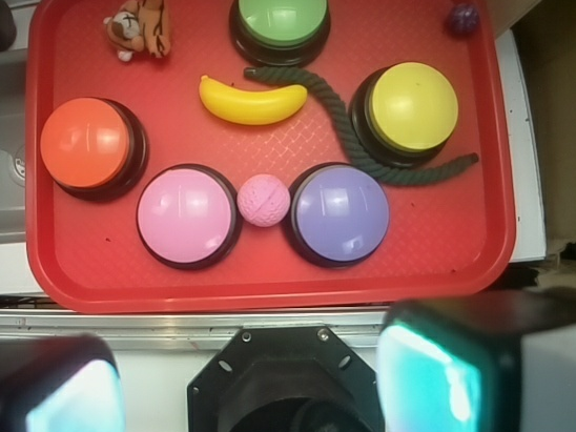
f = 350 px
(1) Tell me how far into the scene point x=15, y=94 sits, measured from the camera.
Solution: Approx. 28.0 cm
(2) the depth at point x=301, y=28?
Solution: Approx. 27.5 cm
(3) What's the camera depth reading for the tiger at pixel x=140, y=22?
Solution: Approx. 26.2 cm
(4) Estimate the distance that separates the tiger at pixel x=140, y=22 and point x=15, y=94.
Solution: Approx. 13.6 cm
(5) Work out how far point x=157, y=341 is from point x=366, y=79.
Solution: Approx. 27.5 cm
